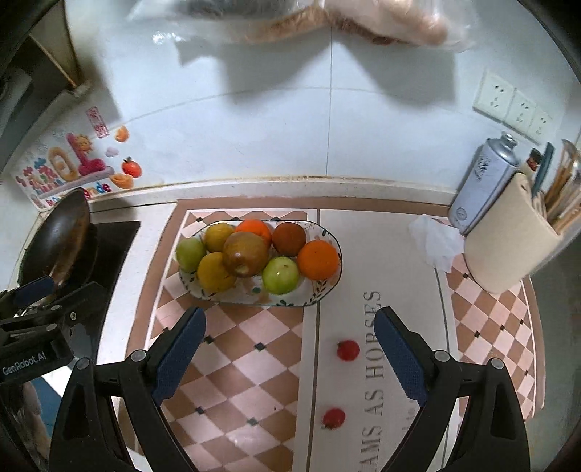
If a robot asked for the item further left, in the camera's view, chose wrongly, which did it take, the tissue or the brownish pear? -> the tissue
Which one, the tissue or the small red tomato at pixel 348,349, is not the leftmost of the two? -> the tissue
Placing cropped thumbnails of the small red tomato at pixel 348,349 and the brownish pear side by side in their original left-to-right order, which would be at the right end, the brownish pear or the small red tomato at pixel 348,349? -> the small red tomato
